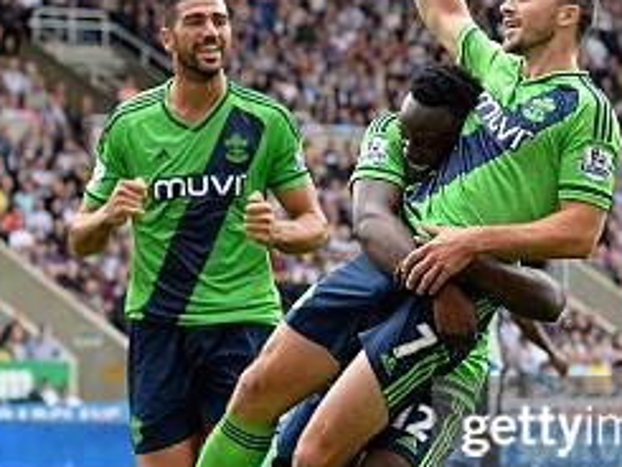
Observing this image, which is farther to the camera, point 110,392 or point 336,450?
point 110,392

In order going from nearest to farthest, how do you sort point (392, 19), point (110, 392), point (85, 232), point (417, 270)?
1. point (417, 270)
2. point (85, 232)
3. point (110, 392)
4. point (392, 19)

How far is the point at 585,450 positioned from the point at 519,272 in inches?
568

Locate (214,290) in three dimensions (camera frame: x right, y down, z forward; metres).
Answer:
(-0.37, 0.22, 10.35)

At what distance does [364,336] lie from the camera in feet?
29.0

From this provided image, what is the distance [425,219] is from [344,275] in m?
0.34

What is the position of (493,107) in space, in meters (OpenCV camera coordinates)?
(0.61, -0.42, 9.05)

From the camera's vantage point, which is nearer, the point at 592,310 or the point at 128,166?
the point at 128,166

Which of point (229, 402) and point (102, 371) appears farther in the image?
point (102, 371)

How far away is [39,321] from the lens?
128ft

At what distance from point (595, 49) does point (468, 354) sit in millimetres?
42653

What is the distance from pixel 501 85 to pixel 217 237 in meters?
1.69

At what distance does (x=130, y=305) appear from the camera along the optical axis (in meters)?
10.5

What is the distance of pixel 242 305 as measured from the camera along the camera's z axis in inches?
407

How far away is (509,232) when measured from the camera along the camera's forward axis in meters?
8.72

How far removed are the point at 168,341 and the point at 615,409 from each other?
13018mm

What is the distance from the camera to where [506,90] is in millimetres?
9085

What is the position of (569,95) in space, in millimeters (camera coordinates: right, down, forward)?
(850, -454, 8922)

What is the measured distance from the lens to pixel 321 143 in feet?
145

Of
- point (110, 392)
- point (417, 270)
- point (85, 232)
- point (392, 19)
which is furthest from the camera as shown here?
point (392, 19)

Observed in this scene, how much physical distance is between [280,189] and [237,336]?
1.99 ft

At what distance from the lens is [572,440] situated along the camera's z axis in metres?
23.2

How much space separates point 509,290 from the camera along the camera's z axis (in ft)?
28.8
